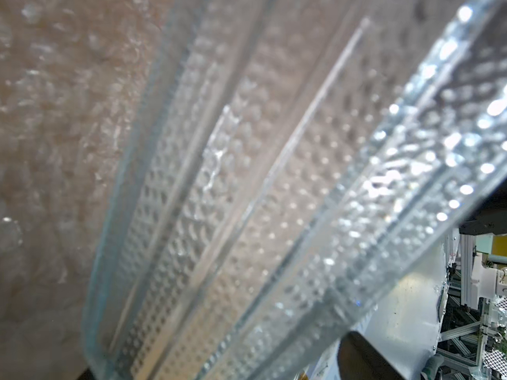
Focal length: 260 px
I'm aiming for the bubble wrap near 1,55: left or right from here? left
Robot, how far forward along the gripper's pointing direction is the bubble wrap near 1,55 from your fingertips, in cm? about 2.6 cm
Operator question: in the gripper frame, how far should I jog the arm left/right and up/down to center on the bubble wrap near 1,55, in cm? left by 6.9 cm, up by 8.7 cm
